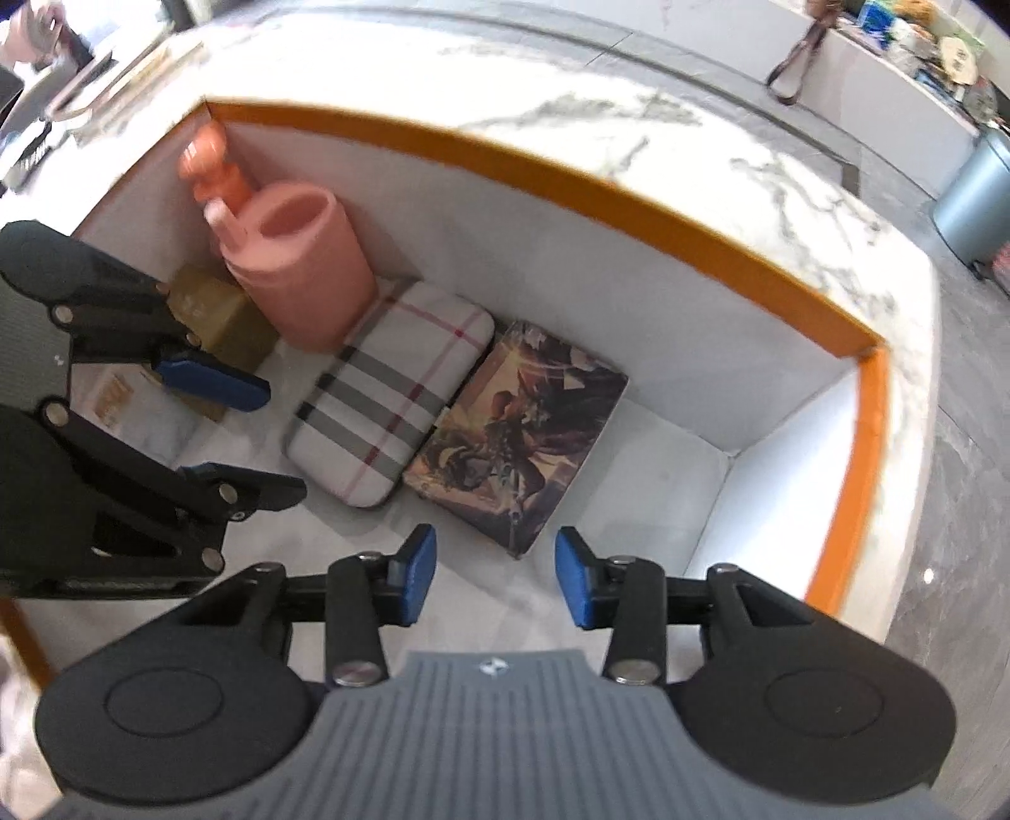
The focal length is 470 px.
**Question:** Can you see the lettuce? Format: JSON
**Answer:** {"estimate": false}

**Question:** I'm curious how long the plaid case is. Give it in meters. Format: JSON
**Answer:** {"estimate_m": 0.104}

